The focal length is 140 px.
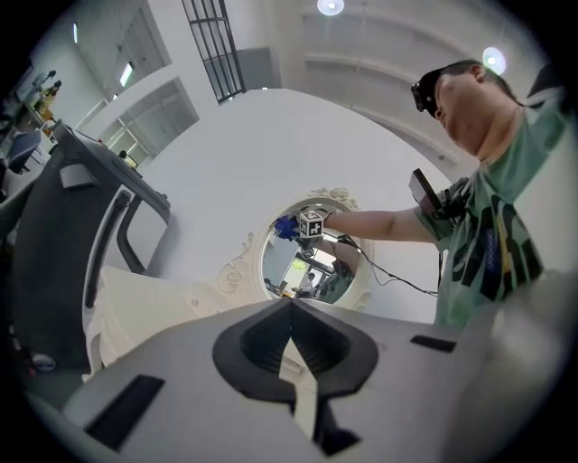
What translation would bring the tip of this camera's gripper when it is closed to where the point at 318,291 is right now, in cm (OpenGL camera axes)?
(12.3, -21.4, -45.9)

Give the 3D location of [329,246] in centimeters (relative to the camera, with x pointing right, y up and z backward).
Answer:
(19.9, -7.4, -65.4)

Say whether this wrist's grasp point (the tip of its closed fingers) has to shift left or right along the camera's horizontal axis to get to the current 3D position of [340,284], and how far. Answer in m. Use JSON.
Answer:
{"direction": "right", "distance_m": 0.225}

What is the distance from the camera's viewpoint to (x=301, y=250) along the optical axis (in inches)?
25.98

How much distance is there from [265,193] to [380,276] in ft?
2.470

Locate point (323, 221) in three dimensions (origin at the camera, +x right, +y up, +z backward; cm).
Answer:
(13.1, 3.9, -49.9)

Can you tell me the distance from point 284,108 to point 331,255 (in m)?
1.766

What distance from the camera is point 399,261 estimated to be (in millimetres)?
556

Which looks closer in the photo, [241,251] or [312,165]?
[241,251]

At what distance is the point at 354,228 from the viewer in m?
0.469

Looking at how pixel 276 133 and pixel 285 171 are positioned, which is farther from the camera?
pixel 276 133

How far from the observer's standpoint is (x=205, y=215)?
2.548 feet

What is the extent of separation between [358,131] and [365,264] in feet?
4.030

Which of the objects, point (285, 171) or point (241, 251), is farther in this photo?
point (285, 171)

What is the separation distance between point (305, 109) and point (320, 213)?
154.8 cm

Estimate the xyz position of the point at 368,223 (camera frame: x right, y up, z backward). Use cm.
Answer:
(28.1, 2.8, -44.5)

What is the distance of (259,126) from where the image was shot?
116.5cm

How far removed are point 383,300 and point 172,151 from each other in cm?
245.2

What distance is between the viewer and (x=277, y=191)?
2.566 feet

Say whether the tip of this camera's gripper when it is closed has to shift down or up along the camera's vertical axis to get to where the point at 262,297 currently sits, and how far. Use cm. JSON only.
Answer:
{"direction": "down", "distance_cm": 22.4}

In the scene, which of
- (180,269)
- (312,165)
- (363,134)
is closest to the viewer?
(180,269)

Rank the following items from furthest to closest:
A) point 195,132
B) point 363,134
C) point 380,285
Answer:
point 195,132
point 363,134
point 380,285

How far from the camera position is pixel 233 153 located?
1007 millimetres

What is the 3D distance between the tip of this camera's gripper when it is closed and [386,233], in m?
0.466

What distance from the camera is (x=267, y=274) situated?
0.622 metres

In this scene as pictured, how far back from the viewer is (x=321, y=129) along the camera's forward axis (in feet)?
3.429

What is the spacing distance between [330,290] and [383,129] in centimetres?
164.3
